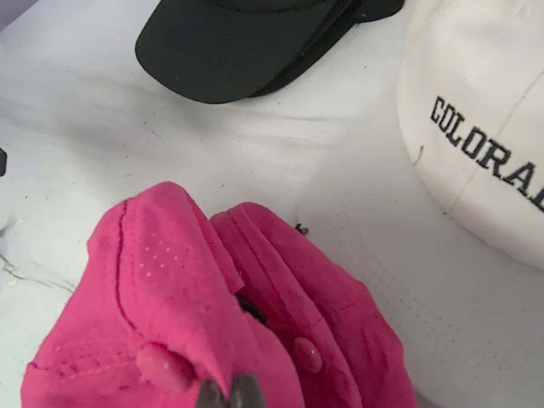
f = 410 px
Depth to point (x=216, y=95), please. (in meters) Leave out the unit.
Answer: 0.314
the depth at point (x=45, y=70) in meters? Leave out the unit.
Answer: 0.455
depth of point (x=275, y=385)
(in meters) Leave out the unit.
Answer: 0.099
From the camera, how far is point (x=359, y=210) in meters? Leave out the unit.
Answer: 0.255
